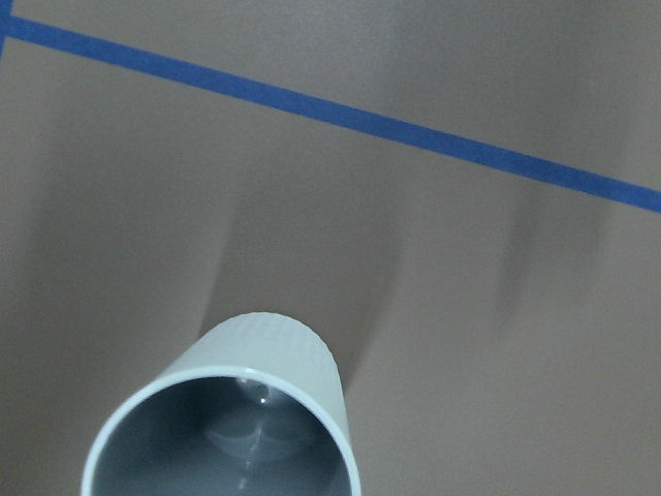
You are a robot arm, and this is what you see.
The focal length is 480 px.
Need depth of the point at (35, 127) from the camera.
a) 13 cm
b) 23 cm
c) 5 cm
d) 8 cm
Answer:
b)
Find the depth of the point at (522, 185).
a) 111 cm
b) 23 cm
c) 51 cm
Answer:
b)
From the point at (483, 161), how far is the point at (205, 169)?
a) 14 cm
b) 8 cm
Answer:
a)
Checking: how far is the point at (483, 161) from my camera right now?
a) 23 cm
b) 16 cm
Answer:
a)
what is distance of the point at (152, 123) to the camera
a) 16 cm
b) 23 cm
Answer:
b)
Guess how far the point at (205, 169) is from the lens.
a) 23 cm
b) 11 cm
c) 47 cm
d) 6 cm
Answer:
a)
How far is it from the point at (316, 102) over to the point at (152, 123)?
a) 12 cm
b) 8 cm
c) 27 cm
d) 18 cm
Answer:
b)
Report the depth value at the point at (316, 102).
a) 23 cm
b) 45 cm
c) 12 cm
Answer:
a)
